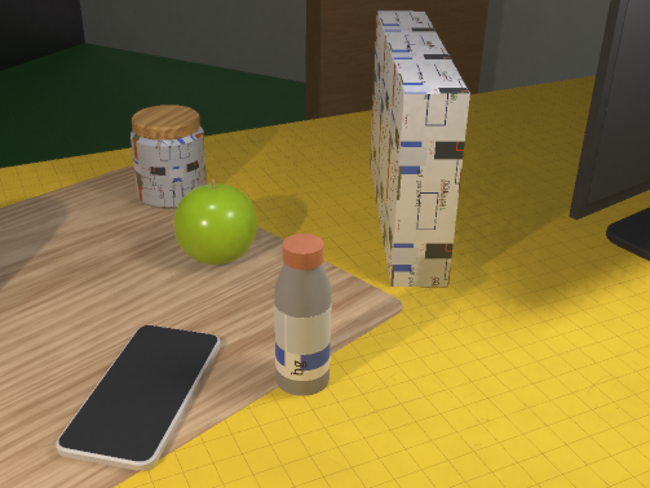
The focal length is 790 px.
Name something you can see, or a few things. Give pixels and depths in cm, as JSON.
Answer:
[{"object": "box", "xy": [416, 147], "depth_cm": 68.3}, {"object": "phone", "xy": [140, 399], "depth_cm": 59.3}]

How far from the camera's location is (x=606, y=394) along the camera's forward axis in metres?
0.623

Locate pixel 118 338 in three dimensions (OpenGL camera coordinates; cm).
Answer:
(-17.8, -8.2, -67.3)

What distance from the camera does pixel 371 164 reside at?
0.977m

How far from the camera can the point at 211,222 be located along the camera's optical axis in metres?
0.736

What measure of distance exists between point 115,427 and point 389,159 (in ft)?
1.200

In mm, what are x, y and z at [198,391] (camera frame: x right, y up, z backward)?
(-100, -116, -615)

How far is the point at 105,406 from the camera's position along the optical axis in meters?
0.586

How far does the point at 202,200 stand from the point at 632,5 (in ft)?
1.317

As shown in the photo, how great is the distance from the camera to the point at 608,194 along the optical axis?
0.651m

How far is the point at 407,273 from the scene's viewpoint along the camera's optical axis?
74.6 centimetres

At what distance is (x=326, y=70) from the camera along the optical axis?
245.2cm

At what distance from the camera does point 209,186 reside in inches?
30.09
